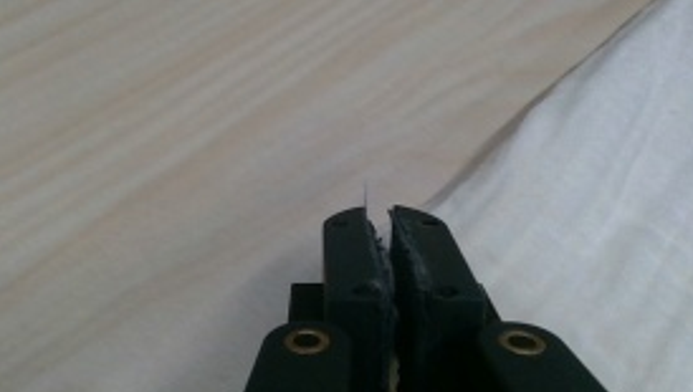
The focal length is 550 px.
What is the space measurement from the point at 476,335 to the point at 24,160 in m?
0.122

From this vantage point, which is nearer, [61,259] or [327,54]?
[61,259]

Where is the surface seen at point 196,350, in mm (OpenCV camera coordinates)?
(-32, 33, 114)

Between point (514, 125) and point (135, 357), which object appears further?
point (514, 125)

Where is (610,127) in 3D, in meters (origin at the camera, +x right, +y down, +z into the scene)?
(0.070, -0.018, 0.148)

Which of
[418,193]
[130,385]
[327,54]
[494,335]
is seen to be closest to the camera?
[494,335]

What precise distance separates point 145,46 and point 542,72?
114mm

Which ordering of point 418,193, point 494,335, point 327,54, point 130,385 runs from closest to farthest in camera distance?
point 494,335, point 130,385, point 418,193, point 327,54

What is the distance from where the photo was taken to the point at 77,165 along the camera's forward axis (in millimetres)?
137

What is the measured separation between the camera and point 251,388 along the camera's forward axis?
0.062 meters

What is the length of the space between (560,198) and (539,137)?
19 millimetres

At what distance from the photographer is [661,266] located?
0.417ft

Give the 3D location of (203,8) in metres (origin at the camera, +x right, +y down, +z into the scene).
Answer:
(-0.044, -0.057, 0.168)

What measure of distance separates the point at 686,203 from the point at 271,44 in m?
0.117

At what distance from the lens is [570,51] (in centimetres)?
16.2

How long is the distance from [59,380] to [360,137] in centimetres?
8.9

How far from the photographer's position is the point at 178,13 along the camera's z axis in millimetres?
166

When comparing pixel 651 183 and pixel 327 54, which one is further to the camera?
pixel 327 54

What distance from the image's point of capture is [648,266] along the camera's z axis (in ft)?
0.418

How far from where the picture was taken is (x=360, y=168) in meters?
0.139

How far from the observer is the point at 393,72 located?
0.512ft

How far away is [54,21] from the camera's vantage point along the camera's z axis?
163 millimetres
